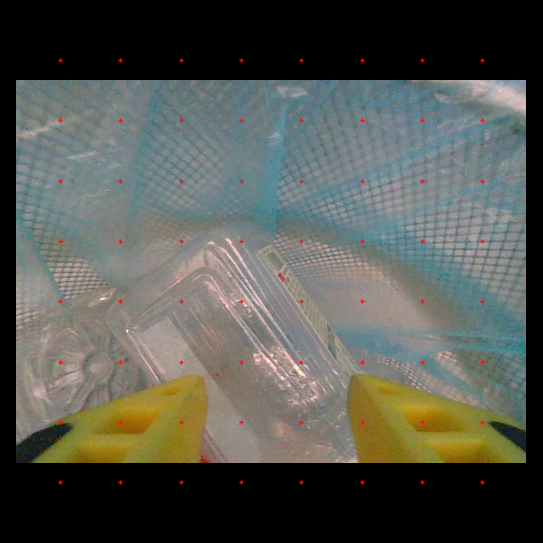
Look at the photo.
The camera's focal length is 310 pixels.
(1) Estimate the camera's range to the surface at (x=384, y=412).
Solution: 6.8 centimeters
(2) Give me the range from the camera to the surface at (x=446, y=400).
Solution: 7.1 centimeters
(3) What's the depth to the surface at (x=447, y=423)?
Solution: 6.8 centimeters
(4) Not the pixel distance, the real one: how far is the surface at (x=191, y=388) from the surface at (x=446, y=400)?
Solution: 6.2 centimeters
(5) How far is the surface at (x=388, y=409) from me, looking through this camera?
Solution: 6.8 centimeters
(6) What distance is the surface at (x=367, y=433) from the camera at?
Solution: 7.7 centimeters
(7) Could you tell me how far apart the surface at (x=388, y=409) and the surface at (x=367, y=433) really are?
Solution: 1.4 centimeters
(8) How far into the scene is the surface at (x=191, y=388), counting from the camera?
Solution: 8.0 centimeters
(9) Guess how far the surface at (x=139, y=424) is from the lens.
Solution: 7.2 centimeters
